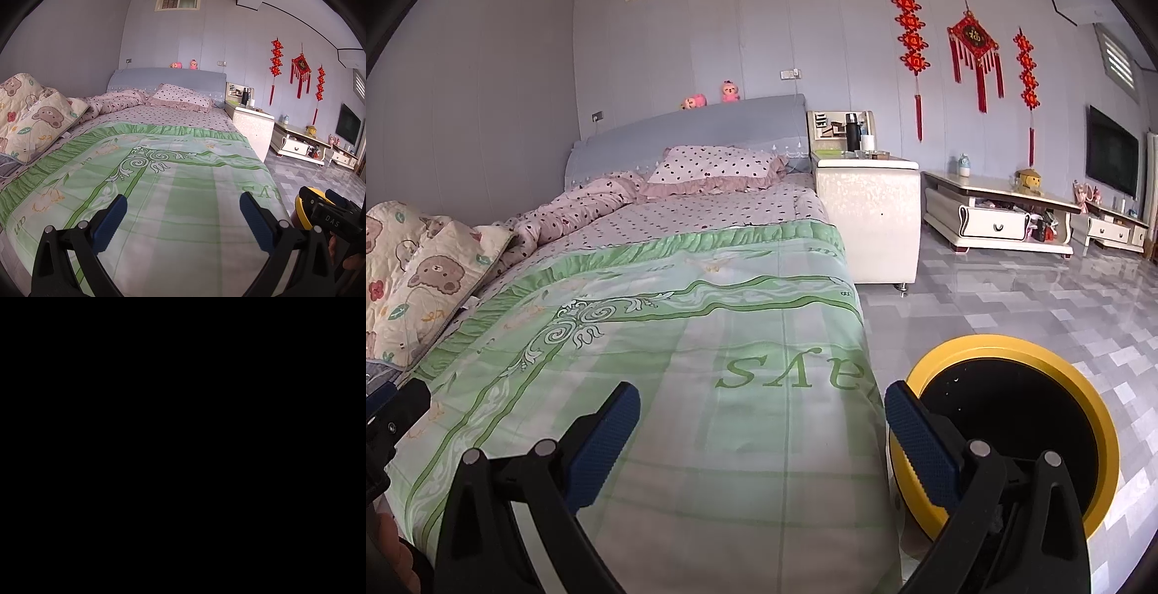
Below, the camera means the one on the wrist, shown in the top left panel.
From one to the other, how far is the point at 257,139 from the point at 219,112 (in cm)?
58.9

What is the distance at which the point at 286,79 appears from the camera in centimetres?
176.6

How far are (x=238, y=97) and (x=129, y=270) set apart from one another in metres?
2.261

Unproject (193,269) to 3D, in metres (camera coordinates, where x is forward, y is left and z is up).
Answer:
(0.179, -0.017, -0.190)

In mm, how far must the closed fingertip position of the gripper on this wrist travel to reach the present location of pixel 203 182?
282

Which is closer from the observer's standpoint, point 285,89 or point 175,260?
point 175,260

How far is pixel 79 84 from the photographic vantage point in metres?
1.403

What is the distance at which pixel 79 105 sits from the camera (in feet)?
2.745

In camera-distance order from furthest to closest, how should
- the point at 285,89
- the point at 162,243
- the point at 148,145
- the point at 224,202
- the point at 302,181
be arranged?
the point at 285,89 → the point at 302,181 → the point at 148,145 → the point at 224,202 → the point at 162,243

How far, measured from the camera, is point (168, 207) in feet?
1.009

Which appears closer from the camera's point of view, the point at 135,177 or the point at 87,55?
the point at 135,177

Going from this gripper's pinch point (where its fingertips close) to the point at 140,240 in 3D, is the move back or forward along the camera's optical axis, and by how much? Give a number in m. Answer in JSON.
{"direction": "forward", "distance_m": 0.091}

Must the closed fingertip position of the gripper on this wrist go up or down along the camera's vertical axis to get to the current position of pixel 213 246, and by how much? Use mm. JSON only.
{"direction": "down", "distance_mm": 137}

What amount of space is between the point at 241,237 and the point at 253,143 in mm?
1252

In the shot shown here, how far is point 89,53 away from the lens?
1317 millimetres

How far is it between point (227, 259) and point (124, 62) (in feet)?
9.963

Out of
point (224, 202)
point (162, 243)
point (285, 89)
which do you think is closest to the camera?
point (162, 243)

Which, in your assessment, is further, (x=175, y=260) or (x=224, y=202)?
(x=224, y=202)

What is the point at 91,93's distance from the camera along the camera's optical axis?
1.736 meters

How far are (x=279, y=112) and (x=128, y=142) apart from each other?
2.630 m

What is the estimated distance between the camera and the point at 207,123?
3.516ft

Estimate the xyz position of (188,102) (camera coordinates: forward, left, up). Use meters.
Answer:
(1.596, -0.061, 0.642)

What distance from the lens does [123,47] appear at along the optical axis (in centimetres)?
196.7

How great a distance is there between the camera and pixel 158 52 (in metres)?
1.983

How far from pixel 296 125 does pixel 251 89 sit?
4.253ft

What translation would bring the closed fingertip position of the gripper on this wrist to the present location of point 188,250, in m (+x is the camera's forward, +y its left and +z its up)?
(0.084, -0.010, -0.137)

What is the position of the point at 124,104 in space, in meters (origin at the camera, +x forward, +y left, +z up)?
(1.411, 0.653, 0.570)
